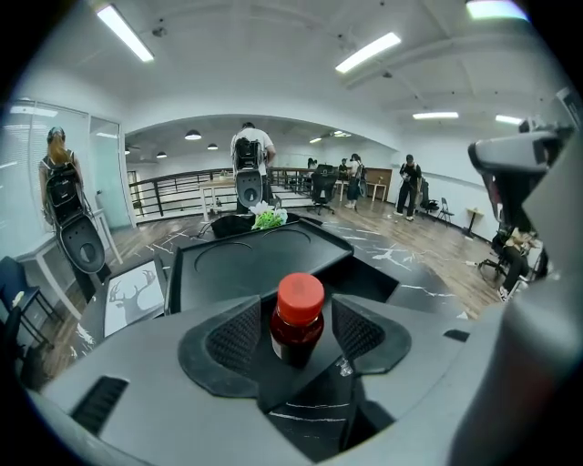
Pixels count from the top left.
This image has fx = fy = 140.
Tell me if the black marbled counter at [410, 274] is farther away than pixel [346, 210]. no
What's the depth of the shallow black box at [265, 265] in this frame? approximately 16.9 cm
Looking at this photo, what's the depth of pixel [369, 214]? approximately 341.1 cm
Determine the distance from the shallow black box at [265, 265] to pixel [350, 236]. approximately 32.3 cm
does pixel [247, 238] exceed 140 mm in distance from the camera yes
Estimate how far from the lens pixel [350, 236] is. approximately 41.2 cm
